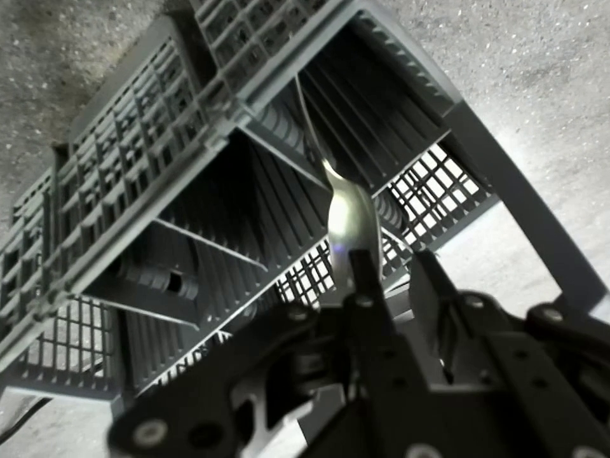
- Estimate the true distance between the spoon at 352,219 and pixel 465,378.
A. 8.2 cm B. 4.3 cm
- A. 8.2 cm
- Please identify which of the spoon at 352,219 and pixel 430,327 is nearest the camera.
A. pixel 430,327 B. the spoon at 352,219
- A. pixel 430,327
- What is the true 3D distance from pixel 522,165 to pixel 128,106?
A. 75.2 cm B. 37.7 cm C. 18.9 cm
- B. 37.7 cm
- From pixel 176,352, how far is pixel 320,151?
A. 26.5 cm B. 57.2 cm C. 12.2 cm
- C. 12.2 cm
